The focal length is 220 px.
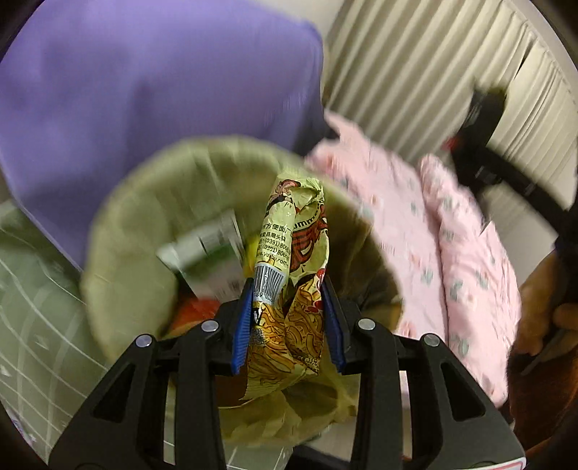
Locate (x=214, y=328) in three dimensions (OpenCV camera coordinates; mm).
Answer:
(-26, 35, 72)

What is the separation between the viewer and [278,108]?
473 millimetres

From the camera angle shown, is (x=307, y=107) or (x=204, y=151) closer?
(x=204, y=151)

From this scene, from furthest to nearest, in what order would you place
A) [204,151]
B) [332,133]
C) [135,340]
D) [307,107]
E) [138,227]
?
[332,133] > [307,107] > [204,151] > [138,227] > [135,340]

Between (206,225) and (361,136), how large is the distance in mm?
1264

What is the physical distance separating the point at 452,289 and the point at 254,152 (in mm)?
910

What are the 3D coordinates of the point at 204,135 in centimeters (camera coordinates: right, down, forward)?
(-9.9, -11.5, 23.6)

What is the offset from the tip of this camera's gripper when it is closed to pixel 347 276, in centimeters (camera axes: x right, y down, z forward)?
(5.3, 0.4, 5.6)

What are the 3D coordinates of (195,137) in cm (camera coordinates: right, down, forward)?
(-10.3, -10.7, 22.1)

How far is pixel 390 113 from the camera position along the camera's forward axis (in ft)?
4.84

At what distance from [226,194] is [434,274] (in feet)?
3.12

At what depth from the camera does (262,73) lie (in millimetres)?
315

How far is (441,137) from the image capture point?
143.1 centimetres

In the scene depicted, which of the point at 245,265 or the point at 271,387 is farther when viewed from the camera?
the point at 245,265

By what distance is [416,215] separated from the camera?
3.344ft

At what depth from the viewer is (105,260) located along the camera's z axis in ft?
0.32

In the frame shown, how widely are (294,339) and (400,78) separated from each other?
1856mm

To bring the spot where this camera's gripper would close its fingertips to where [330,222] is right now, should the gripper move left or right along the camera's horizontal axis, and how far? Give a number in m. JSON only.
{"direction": "right", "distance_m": 0.038}

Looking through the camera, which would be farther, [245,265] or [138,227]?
[245,265]

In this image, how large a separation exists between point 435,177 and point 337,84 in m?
1.01

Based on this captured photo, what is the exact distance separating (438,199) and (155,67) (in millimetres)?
1344

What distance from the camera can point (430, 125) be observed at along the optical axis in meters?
1.41

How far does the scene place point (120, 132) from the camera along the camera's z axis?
126 mm

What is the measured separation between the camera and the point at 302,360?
97 millimetres

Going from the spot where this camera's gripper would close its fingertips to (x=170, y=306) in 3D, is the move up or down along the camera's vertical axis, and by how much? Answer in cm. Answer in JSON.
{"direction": "down", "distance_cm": 2.5}

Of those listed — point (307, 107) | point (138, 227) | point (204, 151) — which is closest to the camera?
point (138, 227)

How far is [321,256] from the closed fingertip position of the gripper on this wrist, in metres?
0.03
